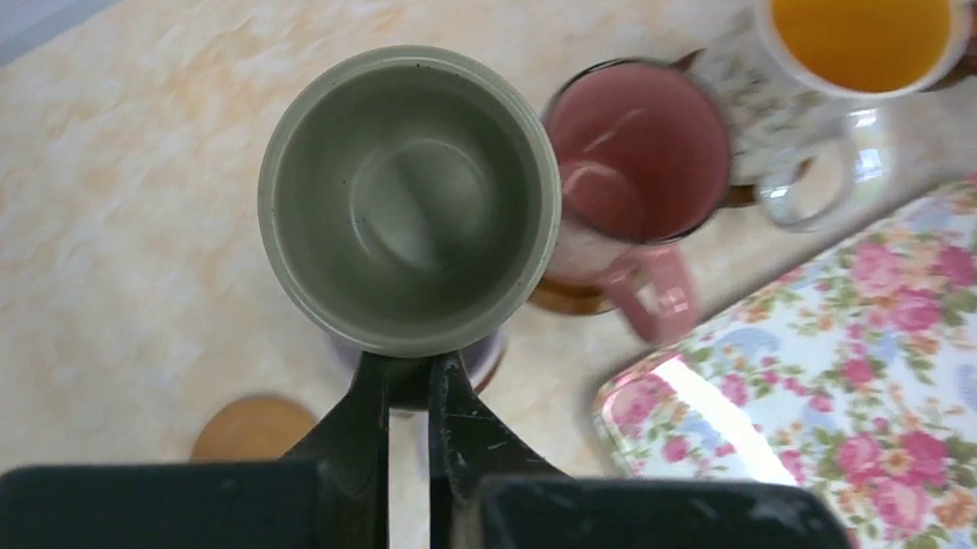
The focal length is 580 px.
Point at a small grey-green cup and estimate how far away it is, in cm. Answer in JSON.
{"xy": [408, 202], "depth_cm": 15.1}
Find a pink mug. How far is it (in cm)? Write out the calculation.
Pixel: (634, 121)
Endpoints: (637, 59), (639, 335)
Size in pixels = sqrt((639 - 637)**2 + (335 - 59)**2) = 276 px
True size ~ 13.2 cm
Distance = focal length * true size / size in pixels = 580 * 13.2 / 276 = 27.7 cm
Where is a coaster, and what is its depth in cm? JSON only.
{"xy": [253, 431], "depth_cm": 36.1}
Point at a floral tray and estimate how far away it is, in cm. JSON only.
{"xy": [812, 394], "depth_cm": 35.0}
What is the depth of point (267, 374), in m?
0.372
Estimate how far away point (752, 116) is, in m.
0.294
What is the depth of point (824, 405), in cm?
34.8
